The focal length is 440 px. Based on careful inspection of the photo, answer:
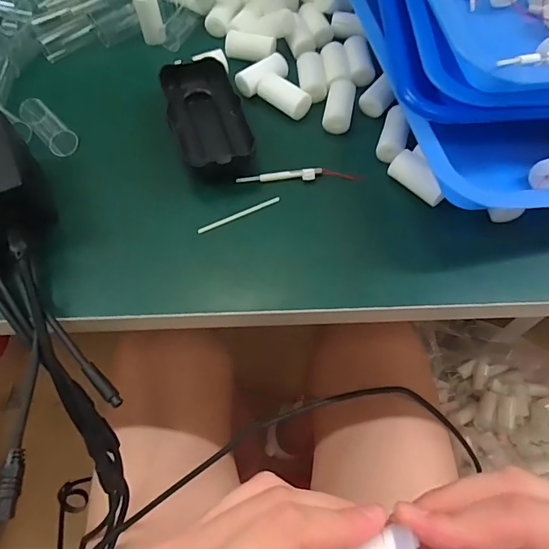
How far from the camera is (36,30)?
0.39 m

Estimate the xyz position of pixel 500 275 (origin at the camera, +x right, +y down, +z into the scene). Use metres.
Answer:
(0.155, 0.001, 0.299)

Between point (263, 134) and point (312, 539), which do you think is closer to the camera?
point (312, 539)

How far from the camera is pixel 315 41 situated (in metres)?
0.38

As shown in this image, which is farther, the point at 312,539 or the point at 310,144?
the point at 310,144

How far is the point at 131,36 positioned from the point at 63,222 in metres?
0.22

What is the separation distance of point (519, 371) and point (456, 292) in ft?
1.37

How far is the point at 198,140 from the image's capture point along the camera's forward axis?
0.32m

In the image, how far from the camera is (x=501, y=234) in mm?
291

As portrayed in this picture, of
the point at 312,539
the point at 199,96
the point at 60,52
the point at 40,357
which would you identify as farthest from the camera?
the point at 60,52

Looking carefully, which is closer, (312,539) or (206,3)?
(312,539)

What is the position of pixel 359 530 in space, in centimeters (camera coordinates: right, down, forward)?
(3.0, 9.0, 15.4)

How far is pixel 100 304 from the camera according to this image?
292 millimetres

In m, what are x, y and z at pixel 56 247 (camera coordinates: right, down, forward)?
(-0.144, -0.018, 0.288)

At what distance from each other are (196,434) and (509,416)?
1.400 ft

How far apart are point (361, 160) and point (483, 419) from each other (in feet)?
1.47

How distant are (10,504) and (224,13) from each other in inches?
15.58

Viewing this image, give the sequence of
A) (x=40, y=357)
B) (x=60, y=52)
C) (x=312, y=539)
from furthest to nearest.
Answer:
(x=60, y=52), (x=40, y=357), (x=312, y=539)

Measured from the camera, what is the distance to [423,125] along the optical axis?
0.857ft

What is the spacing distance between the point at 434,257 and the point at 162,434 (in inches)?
10.87

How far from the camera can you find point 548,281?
30.3 cm

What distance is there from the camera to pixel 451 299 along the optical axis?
11.74 inches

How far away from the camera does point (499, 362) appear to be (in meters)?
0.66
